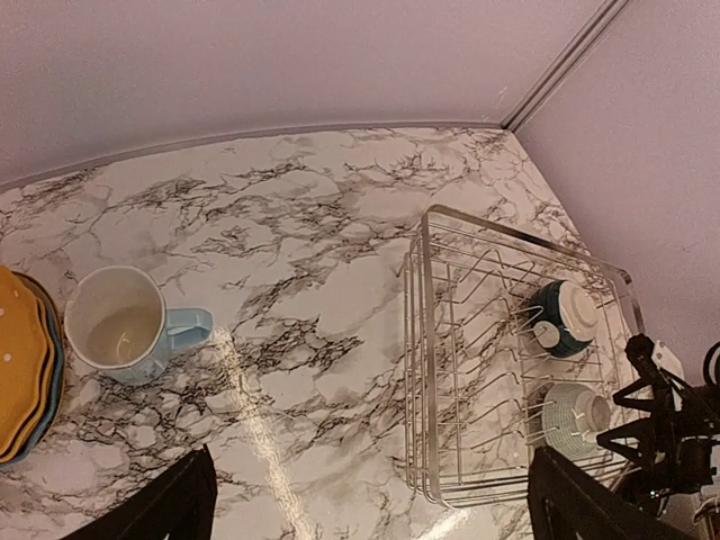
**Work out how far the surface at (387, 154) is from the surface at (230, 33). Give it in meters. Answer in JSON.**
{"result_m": 0.309}

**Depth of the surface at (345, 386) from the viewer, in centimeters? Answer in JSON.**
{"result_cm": 39.5}

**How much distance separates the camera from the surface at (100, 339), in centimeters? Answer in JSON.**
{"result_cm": 30.0}

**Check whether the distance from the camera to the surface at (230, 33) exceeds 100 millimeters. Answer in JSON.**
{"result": true}

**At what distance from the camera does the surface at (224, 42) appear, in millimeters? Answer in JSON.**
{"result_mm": 364}

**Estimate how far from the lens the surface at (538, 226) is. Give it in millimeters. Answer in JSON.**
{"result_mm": 657}

